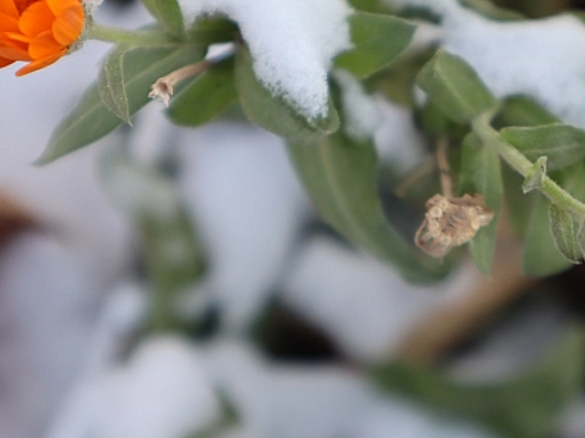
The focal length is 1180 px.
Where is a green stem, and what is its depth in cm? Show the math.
Pixel: (527, 168)
Edges: (474, 119), (584, 219)
Span in the image = sqrt((584 - 474)^2 + (219 - 119)^2) = 149 px
Real span: about 3.1 cm
Depth = focal length * real span / span in the image = 1180 * 3.1 / 149 = 24.6 cm
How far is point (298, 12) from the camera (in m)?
0.258
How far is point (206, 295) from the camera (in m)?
0.387
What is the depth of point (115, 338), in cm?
38.1
